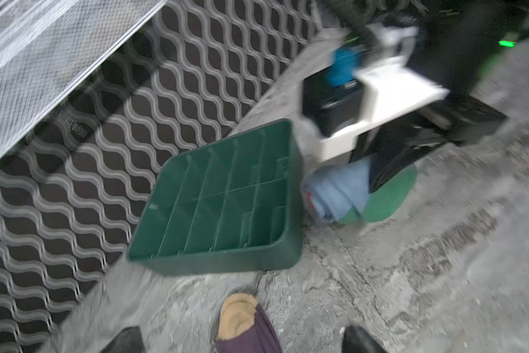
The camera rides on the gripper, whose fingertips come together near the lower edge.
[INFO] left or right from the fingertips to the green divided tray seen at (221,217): left
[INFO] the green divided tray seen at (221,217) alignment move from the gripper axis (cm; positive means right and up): (-3, -14)
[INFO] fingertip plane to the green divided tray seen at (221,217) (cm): 31
